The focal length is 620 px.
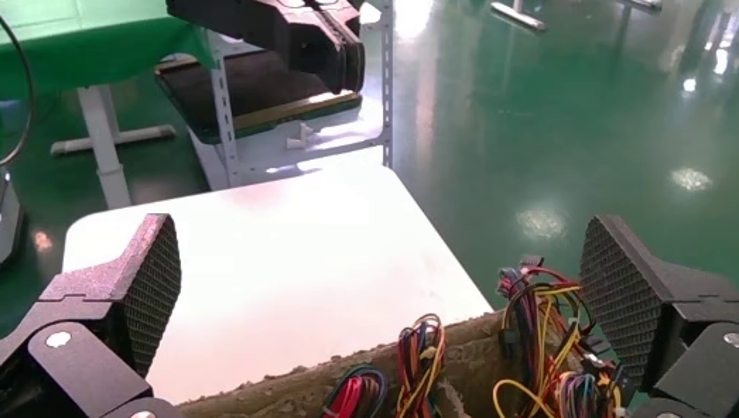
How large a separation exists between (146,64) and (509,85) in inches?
84.59

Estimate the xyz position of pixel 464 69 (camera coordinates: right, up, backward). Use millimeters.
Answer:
(496, 735, -3264)

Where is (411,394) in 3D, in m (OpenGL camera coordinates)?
(0.028, -0.126, -0.422)

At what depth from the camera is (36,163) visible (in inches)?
96.33

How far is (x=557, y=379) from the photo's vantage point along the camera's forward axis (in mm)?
432

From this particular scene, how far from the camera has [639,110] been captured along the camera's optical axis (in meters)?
2.869

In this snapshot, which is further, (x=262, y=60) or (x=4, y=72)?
(x=262, y=60)

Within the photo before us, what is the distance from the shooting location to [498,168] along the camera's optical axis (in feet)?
8.050

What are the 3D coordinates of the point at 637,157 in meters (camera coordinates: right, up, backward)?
(1.083, 0.210, -2.537)

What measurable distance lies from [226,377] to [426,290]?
0.303 meters

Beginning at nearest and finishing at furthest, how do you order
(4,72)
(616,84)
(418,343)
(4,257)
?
1. (418,343)
2. (4,72)
3. (4,257)
4. (616,84)

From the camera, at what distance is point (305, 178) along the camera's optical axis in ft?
3.739

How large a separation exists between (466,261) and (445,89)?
1.325 m

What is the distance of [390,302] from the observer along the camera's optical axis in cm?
87.1

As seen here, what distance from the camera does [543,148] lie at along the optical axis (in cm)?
258.0

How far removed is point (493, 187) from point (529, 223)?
246mm

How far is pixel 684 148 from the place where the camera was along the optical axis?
8.514ft

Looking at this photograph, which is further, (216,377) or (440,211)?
(440,211)

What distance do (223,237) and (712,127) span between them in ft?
8.161

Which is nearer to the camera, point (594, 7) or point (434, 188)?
point (434, 188)

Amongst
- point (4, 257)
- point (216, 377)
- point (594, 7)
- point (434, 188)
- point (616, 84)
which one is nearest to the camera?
point (216, 377)

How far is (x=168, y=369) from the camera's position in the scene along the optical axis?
77.0 cm

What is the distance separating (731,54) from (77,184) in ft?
11.142
